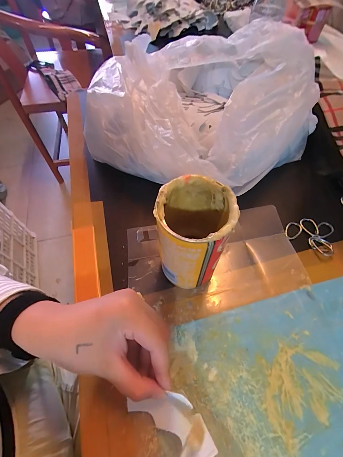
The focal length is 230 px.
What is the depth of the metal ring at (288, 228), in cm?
29.5
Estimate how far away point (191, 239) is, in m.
0.19
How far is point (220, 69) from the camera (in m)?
0.29
